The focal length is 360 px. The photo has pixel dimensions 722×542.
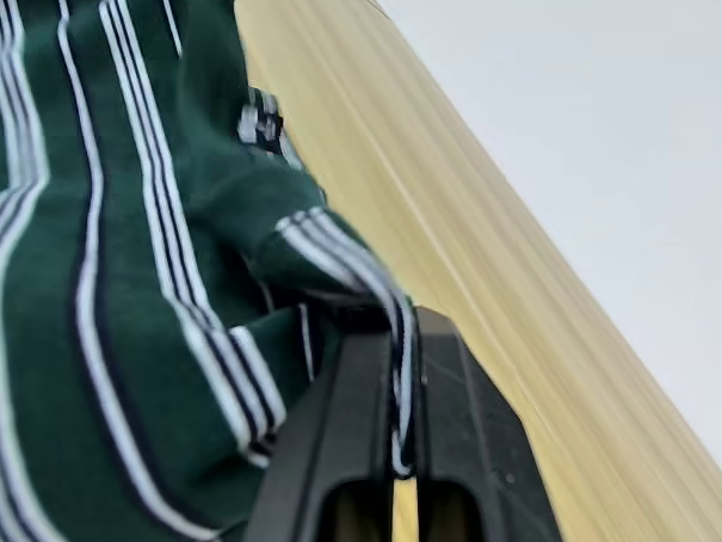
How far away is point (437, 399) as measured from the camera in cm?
5.9

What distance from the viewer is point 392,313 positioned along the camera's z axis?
72 millimetres

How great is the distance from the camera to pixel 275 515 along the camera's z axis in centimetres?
4.9

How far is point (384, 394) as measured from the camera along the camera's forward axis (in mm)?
61

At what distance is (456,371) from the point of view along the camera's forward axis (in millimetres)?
63

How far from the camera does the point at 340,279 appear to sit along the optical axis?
2.91 inches

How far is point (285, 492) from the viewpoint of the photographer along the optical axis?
0.168 ft
